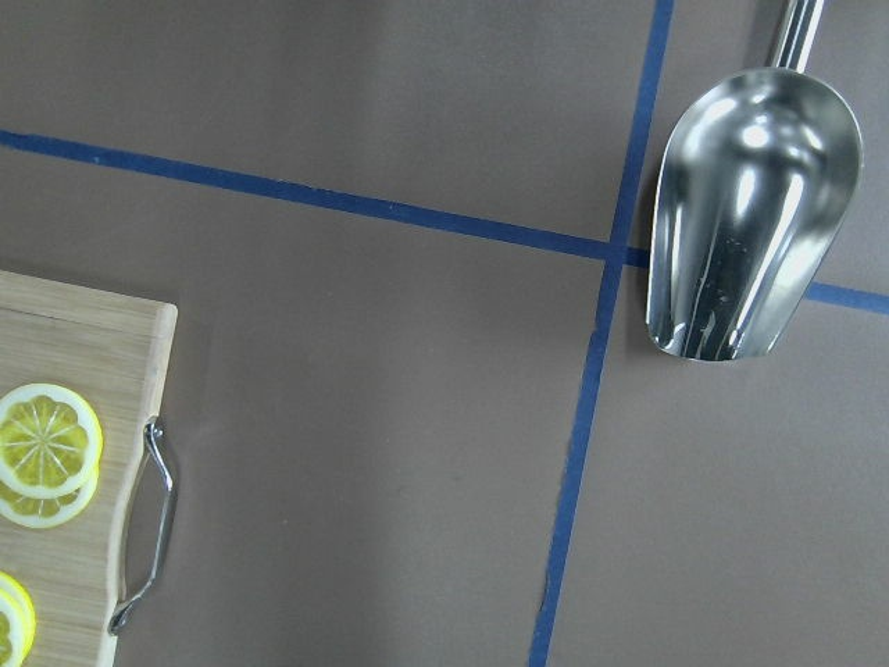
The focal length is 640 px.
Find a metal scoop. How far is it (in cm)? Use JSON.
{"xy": [743, 224], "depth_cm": 32.4}
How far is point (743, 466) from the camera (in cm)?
35.8
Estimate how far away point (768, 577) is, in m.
0.359
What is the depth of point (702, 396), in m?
0.357
